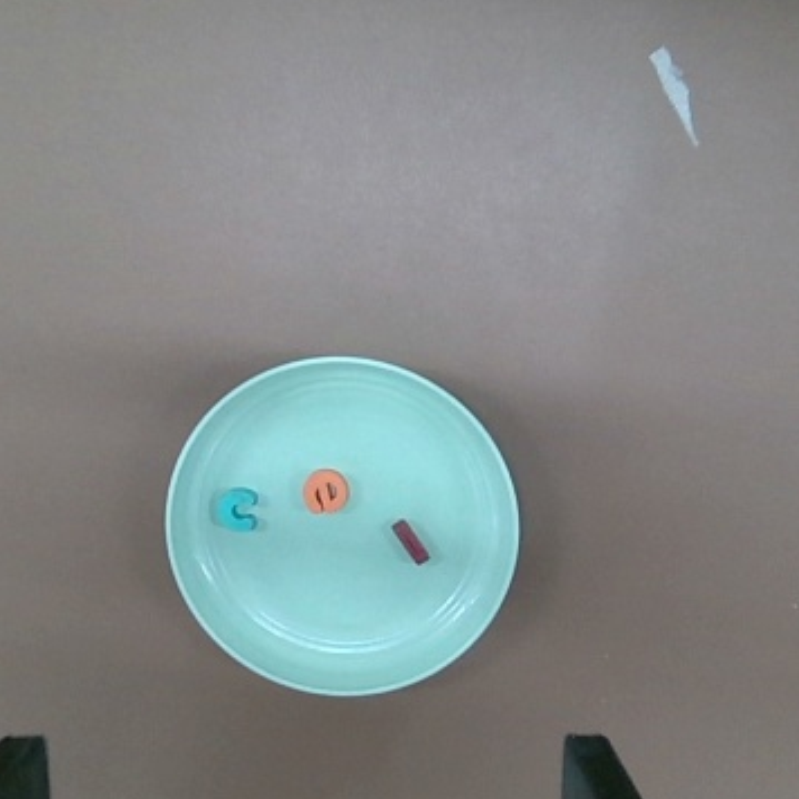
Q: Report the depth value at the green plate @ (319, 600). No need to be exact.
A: 52 cm from the camera.
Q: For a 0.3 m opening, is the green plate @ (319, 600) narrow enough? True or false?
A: True.
